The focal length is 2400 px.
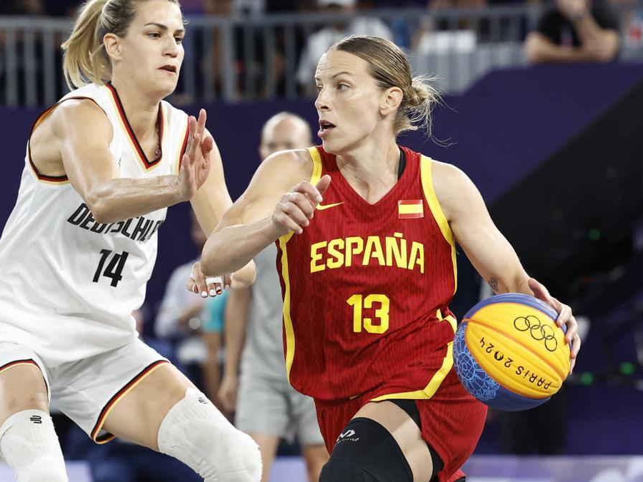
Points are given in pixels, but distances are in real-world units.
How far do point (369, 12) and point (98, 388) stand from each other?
33.8ft

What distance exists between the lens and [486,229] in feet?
25.5

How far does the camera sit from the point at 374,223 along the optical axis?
7684 millimetres

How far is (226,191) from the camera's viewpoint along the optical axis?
8644 millimetres

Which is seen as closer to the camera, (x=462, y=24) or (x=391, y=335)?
(x=391, y=335)

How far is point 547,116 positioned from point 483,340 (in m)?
9.87

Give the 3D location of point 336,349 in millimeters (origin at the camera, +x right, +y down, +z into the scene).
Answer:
(47, 351, 7760)

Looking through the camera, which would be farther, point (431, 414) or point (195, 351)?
point (195, 351)

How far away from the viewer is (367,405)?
24.9 feet

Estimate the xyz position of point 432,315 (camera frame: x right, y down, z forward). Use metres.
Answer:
(0.36, 0.24, 7.84)

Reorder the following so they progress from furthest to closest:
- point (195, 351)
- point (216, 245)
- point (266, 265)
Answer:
1. point (195, 351)
2. point (266, 265)
3. point (216, 245)

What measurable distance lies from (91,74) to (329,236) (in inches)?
56.4

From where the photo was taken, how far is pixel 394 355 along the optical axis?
7669 mm

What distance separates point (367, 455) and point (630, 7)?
1108 cm

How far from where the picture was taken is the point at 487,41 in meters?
18.7

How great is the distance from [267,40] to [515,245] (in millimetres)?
3678

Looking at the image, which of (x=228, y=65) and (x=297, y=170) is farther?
(x=228, y=65)

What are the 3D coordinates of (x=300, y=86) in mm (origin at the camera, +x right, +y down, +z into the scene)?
(-167, -1226, 19000)

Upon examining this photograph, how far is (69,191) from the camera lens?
26.3 feet

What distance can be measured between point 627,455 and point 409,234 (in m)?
10.5

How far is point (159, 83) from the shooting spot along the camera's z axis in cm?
819

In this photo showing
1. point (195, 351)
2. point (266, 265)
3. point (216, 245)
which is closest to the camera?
point (216, 245)

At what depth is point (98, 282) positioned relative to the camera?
8215 millimetres
